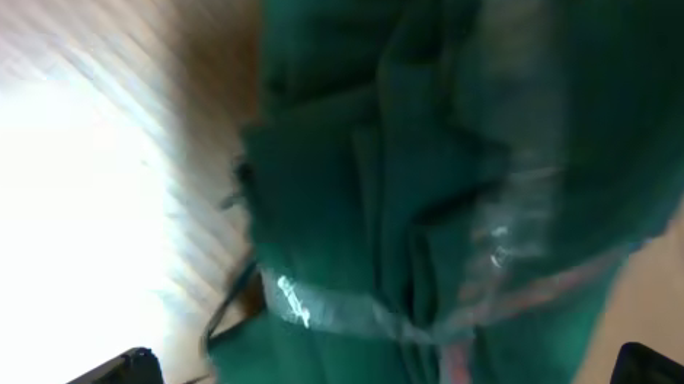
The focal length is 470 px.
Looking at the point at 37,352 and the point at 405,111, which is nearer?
the point at 405,111

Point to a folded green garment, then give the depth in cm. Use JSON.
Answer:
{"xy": [489, 188], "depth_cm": 10.0}

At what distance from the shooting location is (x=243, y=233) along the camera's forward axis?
6.64 inches

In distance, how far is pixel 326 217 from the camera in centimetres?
10.9

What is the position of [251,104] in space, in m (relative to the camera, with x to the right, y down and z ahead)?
(-0.029, -0.028, 0.156)

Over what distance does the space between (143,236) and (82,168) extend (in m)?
0.03

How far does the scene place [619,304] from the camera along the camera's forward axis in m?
0.23

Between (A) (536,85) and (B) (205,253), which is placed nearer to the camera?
(A) (536,85)

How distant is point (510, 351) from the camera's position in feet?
0.48

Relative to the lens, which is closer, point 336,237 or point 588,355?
point 336,237

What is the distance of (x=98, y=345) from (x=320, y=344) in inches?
3.41

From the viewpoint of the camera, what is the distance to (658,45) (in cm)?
9.4

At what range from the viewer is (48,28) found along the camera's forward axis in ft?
0.45

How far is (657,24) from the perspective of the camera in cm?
9.2

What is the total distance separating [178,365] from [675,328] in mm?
263

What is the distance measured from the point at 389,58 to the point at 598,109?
47 millimetres

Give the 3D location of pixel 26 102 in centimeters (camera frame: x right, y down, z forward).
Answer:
(-8.9, -2.5, 14.0)

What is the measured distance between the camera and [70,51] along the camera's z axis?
13.9cm
